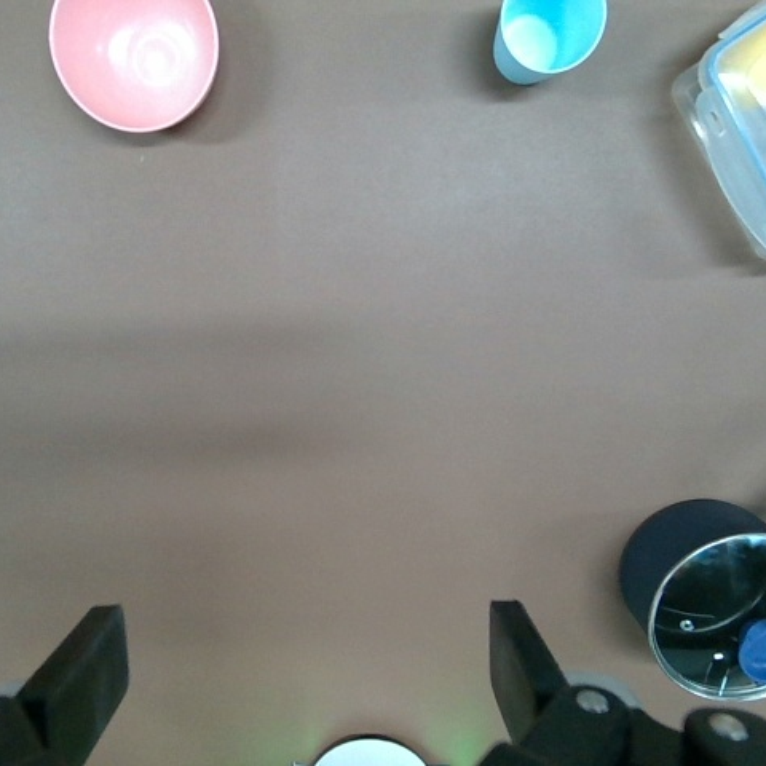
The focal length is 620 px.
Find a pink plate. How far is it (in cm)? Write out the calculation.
Location: (133, 59)
Endpoints: (55, 66), (216, 66)
Size in pixels = 216 − 55 = 161 px
Real size ≈ 13.4 cm
Depth = focal length × real size / size in pixels = 620 × 13.4 / 161 = 51.6 cm
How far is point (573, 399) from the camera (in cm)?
60.0
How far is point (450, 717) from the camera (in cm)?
68.5
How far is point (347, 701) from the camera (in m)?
0.684
